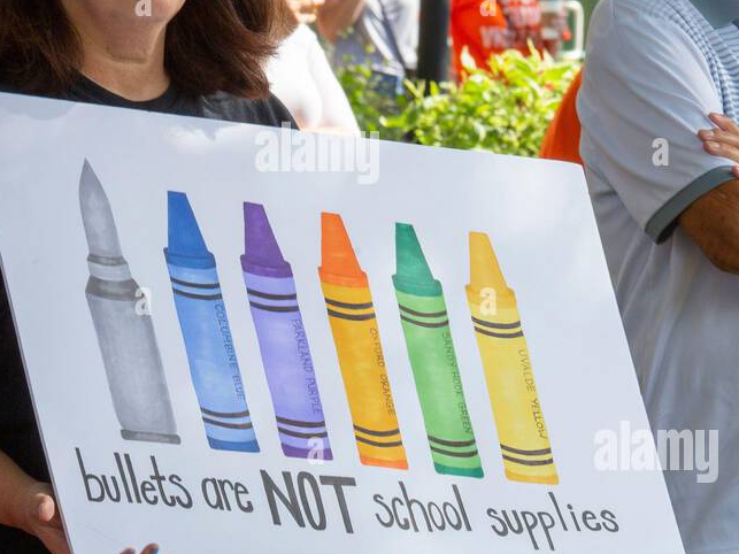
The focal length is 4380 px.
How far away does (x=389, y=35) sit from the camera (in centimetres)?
2036

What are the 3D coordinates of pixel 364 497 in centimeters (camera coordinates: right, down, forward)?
(-1, 27, 546)

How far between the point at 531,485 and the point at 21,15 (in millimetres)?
911

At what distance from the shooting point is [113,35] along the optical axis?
18.9 ft

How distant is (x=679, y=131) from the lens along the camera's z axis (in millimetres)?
7062

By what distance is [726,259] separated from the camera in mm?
6902

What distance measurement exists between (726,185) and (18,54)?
162 cm

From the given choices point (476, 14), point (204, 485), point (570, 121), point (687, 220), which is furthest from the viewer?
point (476, 14)

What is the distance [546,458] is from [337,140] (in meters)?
0.51

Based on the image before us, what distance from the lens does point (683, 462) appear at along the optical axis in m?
6.96

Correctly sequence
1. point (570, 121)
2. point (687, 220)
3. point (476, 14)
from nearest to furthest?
1. point (687, 220)
2. point (570, 121)
3. point (476, 14)

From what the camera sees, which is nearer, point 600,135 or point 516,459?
point 516,459

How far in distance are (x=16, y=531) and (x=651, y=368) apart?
6.06 feet

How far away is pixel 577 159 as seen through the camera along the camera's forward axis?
9.21 meters

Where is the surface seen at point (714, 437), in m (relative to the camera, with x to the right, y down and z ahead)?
(0.55, 0.26, 6.99)

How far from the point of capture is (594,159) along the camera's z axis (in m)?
7.44

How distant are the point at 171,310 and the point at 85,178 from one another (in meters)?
0.20

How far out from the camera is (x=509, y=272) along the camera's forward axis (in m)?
5.98

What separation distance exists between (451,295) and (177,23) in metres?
0.57

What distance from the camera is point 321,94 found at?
11.0m

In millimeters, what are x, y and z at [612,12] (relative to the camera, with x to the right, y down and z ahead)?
(414, -452, 7484)

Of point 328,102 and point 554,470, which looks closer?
point 554,470

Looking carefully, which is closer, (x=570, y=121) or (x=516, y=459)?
(x=516, y=459)
